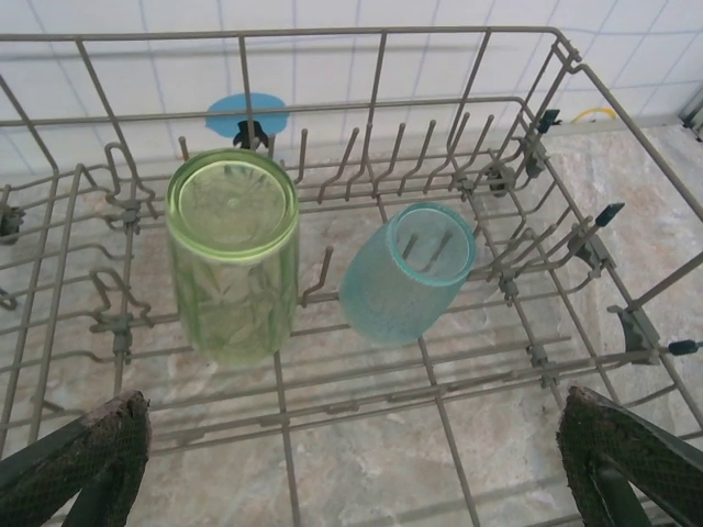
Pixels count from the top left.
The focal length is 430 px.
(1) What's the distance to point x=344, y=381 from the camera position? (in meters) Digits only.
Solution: 0.342
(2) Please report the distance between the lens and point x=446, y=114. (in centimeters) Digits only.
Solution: 52.9
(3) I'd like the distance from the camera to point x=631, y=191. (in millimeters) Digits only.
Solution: 496
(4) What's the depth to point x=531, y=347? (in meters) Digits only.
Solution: 0.334
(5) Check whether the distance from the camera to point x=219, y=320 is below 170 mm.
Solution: no
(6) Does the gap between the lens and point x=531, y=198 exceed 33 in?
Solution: no
